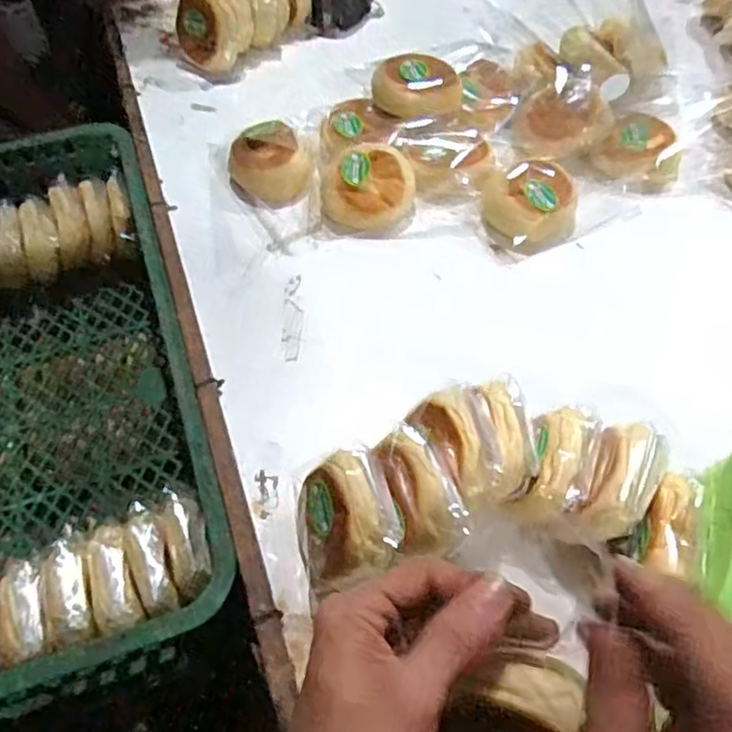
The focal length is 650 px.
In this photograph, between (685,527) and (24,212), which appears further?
(24,212)

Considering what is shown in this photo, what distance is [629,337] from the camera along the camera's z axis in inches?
23.97

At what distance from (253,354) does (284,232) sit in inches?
6.06

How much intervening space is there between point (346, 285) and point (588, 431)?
283mm

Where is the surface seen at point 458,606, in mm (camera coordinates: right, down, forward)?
(36, 94, 253)

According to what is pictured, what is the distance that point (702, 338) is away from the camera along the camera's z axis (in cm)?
60.4

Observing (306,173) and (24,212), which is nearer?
(306,173)

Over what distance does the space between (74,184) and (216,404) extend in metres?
0.396

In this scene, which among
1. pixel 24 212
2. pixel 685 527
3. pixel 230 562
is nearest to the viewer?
pixel 685 527

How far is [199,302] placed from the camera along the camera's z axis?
2.054 ft

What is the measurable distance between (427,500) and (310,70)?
664mm

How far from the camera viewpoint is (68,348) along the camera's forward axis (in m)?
0.774

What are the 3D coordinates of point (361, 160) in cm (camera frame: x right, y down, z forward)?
(-0.4, -21.0, 66.6)

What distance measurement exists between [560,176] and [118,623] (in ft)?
1.874

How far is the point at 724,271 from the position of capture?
2.153 ft

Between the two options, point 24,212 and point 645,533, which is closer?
point 645,533

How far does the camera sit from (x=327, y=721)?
23.4 centimetres

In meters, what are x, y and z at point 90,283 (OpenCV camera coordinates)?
(-0.337, -0.100, 0.795)

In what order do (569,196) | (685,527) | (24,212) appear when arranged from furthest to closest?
(24,212)
(569,196)
(685,527)

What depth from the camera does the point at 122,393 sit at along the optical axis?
74.3 centimetres

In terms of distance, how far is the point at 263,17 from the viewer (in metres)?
0.850

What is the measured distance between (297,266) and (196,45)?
38.1cm

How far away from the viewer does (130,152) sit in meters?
0.763
